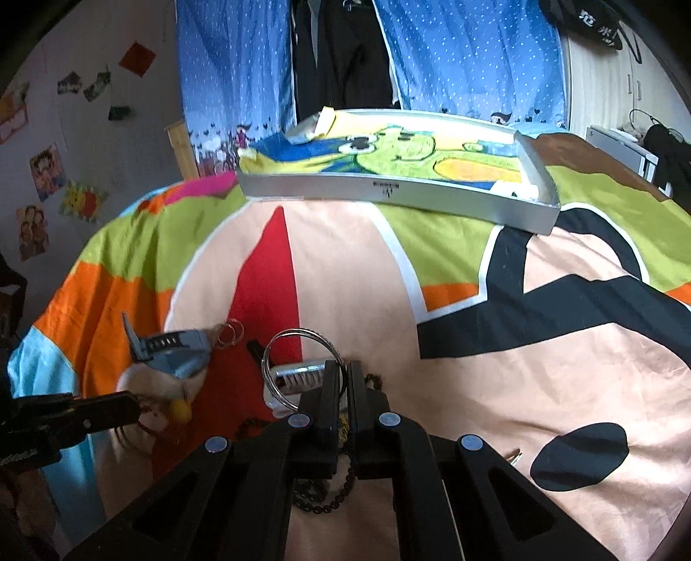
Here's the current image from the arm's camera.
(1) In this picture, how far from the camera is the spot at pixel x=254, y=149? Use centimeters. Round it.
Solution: Roughly 29 centimeters.
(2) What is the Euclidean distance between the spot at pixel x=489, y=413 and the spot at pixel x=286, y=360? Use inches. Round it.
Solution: Straight line: 7 inches.
